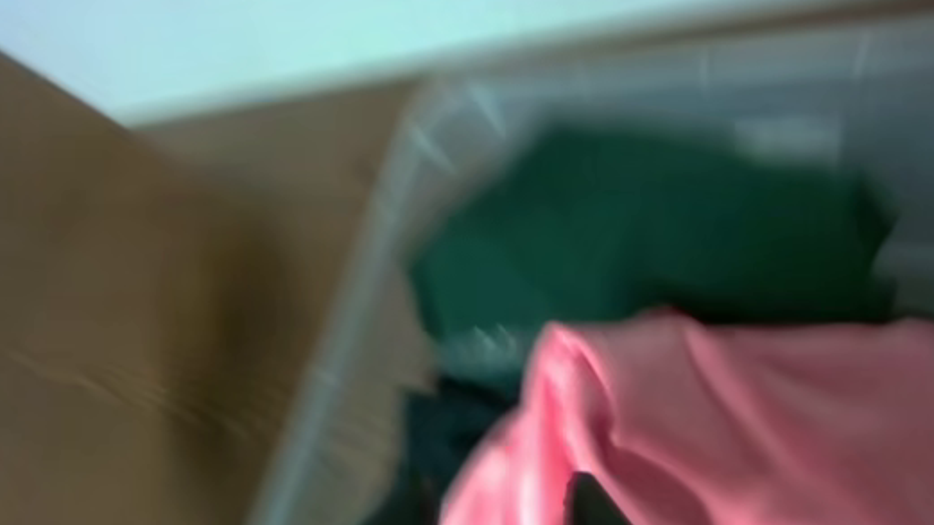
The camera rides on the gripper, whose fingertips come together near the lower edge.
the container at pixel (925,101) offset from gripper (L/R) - right by 14 cm
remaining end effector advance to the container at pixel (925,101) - 13 cm
